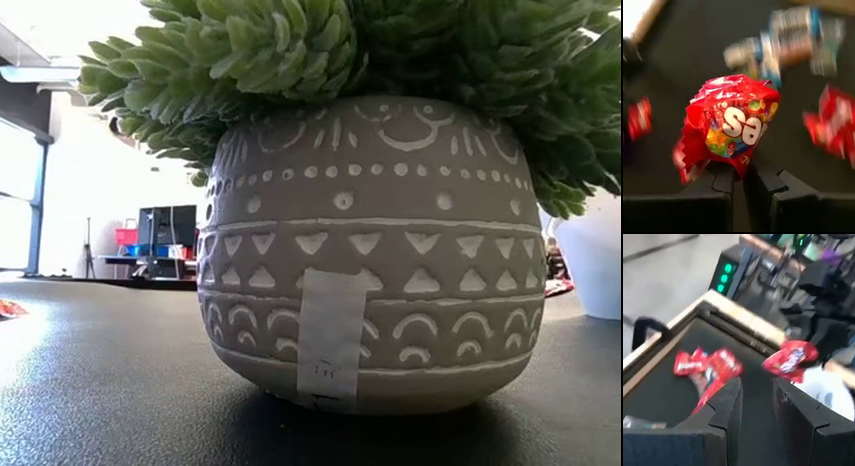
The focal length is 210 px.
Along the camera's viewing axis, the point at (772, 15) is 414 mm out.
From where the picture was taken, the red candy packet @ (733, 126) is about 82 mm away.
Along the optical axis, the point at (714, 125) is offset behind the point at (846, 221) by 46 mm.
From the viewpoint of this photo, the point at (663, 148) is 470 mm away.
